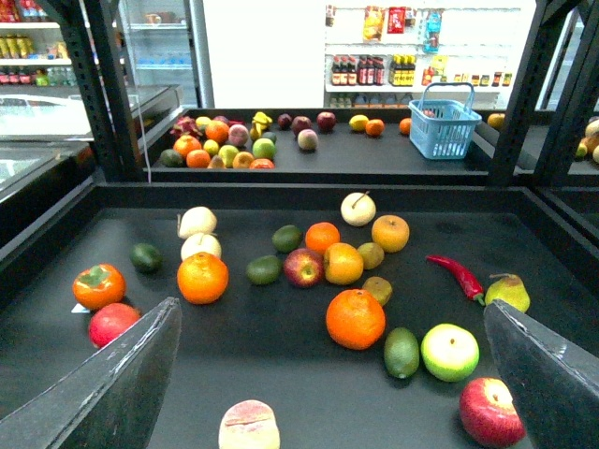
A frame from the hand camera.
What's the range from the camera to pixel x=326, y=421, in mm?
518 mm

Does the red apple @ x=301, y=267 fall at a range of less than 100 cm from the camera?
yes

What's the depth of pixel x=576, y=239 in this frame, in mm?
795 mm

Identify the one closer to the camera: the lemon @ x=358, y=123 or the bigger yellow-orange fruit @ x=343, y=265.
the bigger yellow-orange fruit

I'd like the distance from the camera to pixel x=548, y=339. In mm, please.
80 mm

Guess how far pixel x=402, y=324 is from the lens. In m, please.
0.671 m

